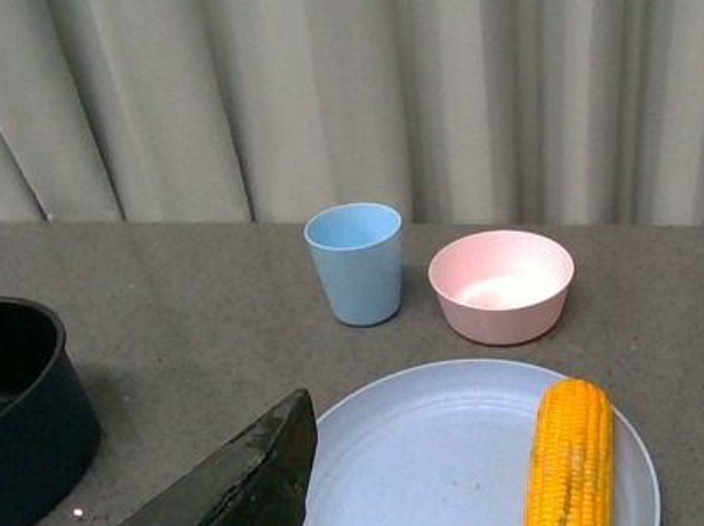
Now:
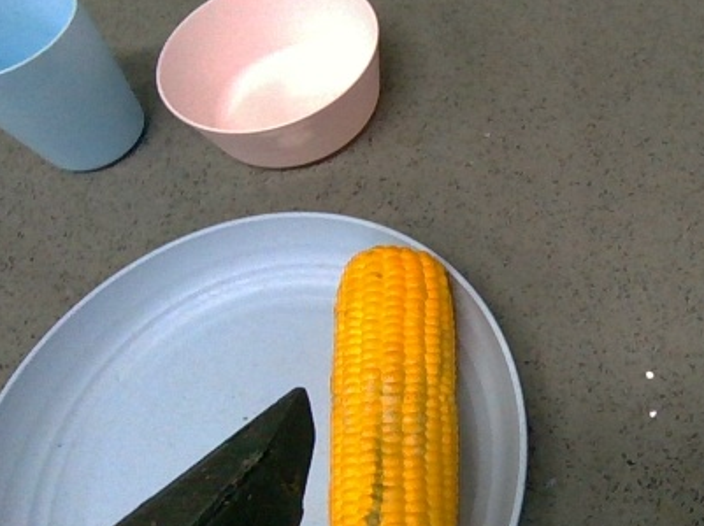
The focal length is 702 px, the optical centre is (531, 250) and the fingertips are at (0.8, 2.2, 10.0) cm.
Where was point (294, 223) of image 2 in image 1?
[505, 368]
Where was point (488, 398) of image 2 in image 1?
[629, 495]
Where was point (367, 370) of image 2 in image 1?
[563, 440]
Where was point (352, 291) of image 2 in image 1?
[553, 399]
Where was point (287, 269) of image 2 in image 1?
[492, 399]
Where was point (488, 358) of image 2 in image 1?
[632, 468]
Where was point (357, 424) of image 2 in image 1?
[554, 469]
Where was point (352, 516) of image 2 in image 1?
[546, 520]
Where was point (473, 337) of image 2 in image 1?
[622, 455]
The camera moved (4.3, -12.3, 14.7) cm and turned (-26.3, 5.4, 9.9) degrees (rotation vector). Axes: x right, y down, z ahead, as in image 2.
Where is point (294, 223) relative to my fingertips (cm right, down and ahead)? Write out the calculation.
Same point in image 1: (505, 368)
Lens distortion: small
Without the rotation = (505, 368) rotated by (26.3, -5.4, -9.9) degrees = (428, 49)
Disparity in y = 49 − 223 = -174 px
Pixels from centre = 49 − 250 = -201 px
Depth = (focal length × move down − pixels from centre × move ahead) / disparity = (702 × (-12.3) − (-201) × 14.7) / (-174) = (-8634.6 − (-2954.7)) / (-174) = -5679.9 / (-174) = 32.6 cm
Right of the camera = (x − centre x) × depth / focal length = (294 − 531) × 32.6 / 702 = -11.0 cm
Down from the camera = (y − centre y) × depth / focal length = (223 − 250) × 32.6 / 702 = -1.3 cm
Offset = (right, down, depth) − fingertips = (-11.0, -1.3, 32.6) − (0.8, 2.2, 10.0) = (-11.8, -3.5, 22.6) cm
Would the fingertips close on that exact spot? no
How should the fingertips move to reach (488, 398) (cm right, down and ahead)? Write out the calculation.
Same point in image 1: (629, 495)
Lens distortion: small
Without the rotation = (629, 495) rotated by (26.3, -5.4, -9.9) degrees = (570, 150)
Disparity in y = 150 − 398 = -248 px
Pixels from centre = 150 − 250 = -100 px
Depth = (focal length × move down − pixels from centre × move ahead) / disparity = (702 × (-12.3) − (-100) × 14.7) / (-248) = (-8634.6 − (-1470)) / (-248) = -7164.6 / (-248) = 28.9 cm
Right of the camera = (x − centre x) × depth / focal length = (488 − 531) × 28.9 / 702 = -1.8 cm
Down from the camera = (y − centre y) × depth / focal length = (398 − 250) × 28.9 / 702 = 6.1 cm
Offset = (right, down, depth) − fingertips = (-1.8, 6.1, 28.9) − (0.8, 2.2, 10.0) = (-2.6, 3.9, 18.9) cm
Would the fingertips close on that exact spot? no
